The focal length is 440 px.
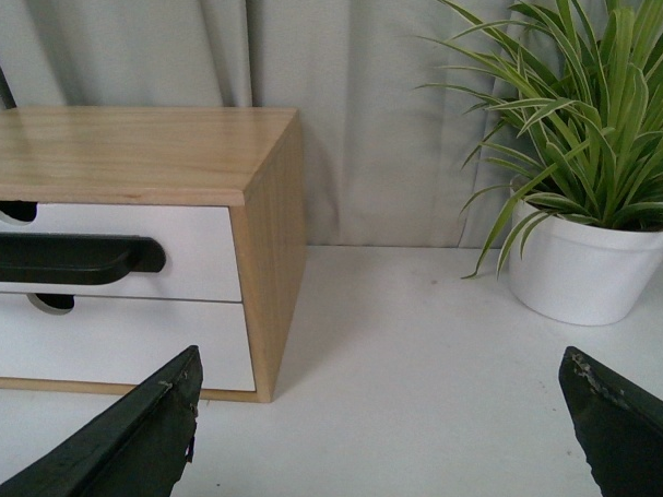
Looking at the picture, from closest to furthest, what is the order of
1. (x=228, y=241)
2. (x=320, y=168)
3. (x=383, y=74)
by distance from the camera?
(x=228, y=241)
(x=383, y=74)
(x=320, y=168)

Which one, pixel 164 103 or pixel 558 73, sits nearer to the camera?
pixel 558 73

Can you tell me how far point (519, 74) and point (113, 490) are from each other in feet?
1.481

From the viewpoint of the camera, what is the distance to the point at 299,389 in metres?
0.409

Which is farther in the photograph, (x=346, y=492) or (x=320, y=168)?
(x=320, y=168)

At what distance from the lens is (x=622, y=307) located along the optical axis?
0.476 metres

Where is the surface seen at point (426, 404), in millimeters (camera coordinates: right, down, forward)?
(87, 144, 394)

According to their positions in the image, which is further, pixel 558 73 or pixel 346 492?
pixel 558 73

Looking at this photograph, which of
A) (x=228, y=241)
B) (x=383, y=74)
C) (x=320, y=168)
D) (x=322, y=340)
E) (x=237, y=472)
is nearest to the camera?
(x=228, y=241)

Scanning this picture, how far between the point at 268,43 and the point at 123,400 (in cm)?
49.1

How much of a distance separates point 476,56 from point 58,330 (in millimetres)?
465

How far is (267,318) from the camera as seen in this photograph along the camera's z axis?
362 millimetres

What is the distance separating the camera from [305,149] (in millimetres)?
555

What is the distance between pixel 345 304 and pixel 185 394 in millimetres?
439

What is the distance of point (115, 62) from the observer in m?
0.515

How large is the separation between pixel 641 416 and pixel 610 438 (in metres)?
0.010

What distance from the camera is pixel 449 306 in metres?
0.520

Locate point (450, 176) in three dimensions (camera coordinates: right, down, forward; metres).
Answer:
(0.157, -0.095, 0.572)

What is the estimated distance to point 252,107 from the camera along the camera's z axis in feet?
1.721

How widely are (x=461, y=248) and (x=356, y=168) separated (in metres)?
0.195

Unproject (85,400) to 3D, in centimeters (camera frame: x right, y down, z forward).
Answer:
(-22.7, 14.0, 39.7)

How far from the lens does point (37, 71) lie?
1.680ft

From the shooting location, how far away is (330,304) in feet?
1.725
